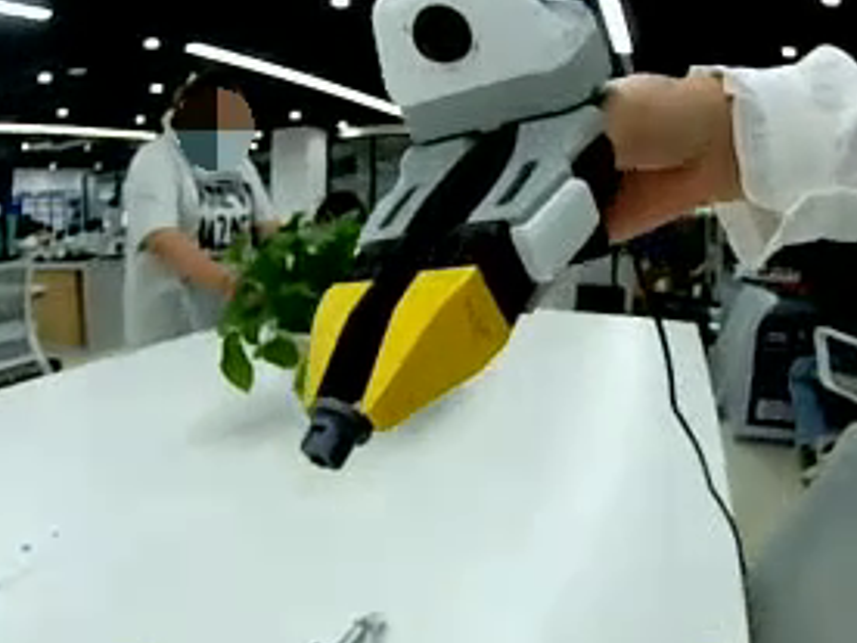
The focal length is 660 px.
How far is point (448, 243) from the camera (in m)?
0.198
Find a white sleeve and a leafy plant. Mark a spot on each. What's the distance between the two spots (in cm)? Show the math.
White sleeve: at (153, 181), depth ≈ 150.5 cm
Leafy plant: at (284, 271), depth ≈ 84.3 cm
Gap across the image ≈ 60.4 cm
Depth gap = 150.5 − 84.3 = 66.2 cm
Distance = √(gap across the image² + depth gap²) = √(60.4² + 66.2²) = 89.6 cm
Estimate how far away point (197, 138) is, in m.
1.578
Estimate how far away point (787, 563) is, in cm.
44.0
